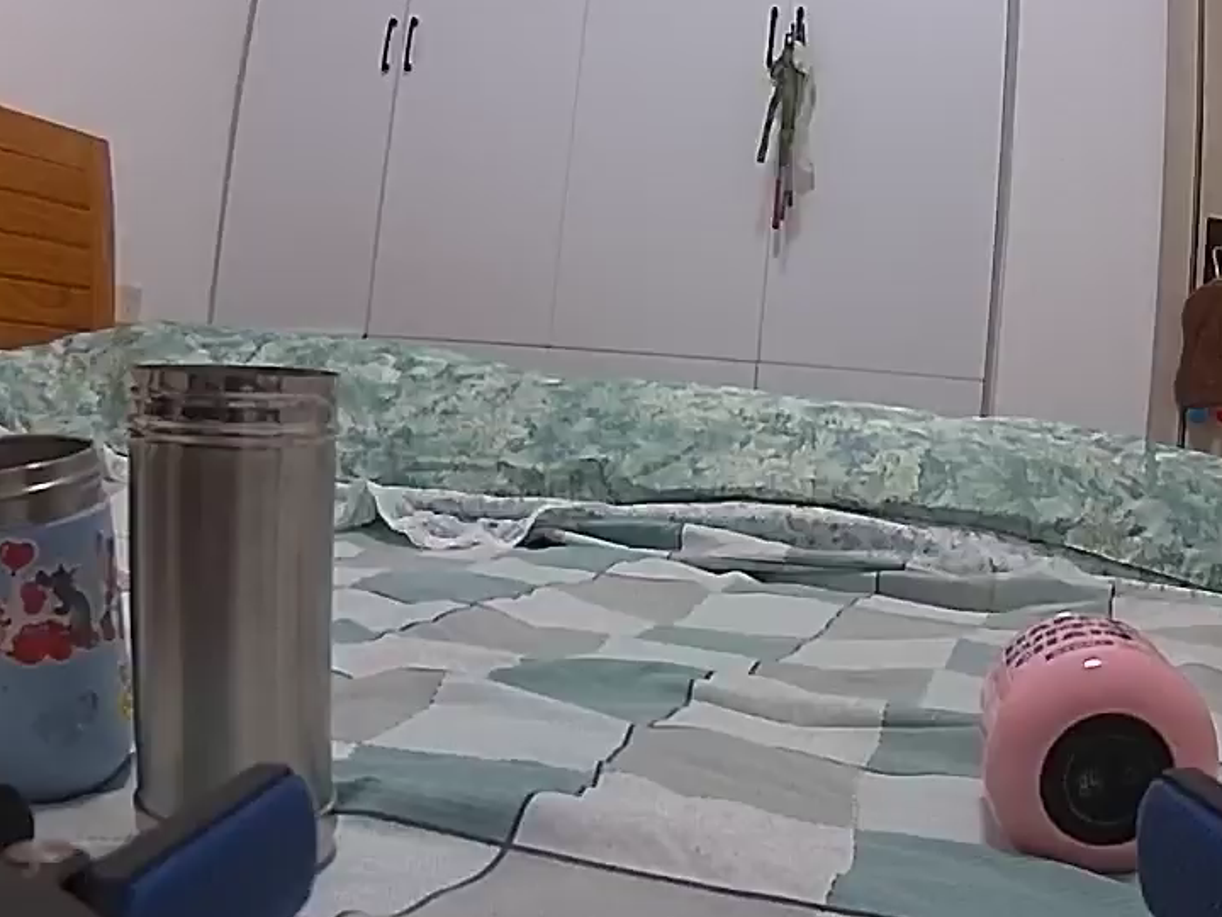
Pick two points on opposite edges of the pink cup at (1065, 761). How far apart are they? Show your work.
Real size ≈ 8.0 cm
Endpoints: (1005, 832), (1159, 652)
Size in the image = sqrt((1159 - 1005)^2 + (832 - 652)^2) = 237 px
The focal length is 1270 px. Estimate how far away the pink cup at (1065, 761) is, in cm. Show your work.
Distance from the camera = focal length * real size / size in the image = 1270 * 8.0 / 237 = 42.9 cm
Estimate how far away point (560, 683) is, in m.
0.630
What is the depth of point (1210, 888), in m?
0.110
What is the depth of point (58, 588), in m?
0.362
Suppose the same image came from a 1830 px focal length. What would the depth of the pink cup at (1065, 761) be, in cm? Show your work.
Distance from the camera = focal length * real size / size in the image = 1830 * 8.0 / 237 = 61.8 cm
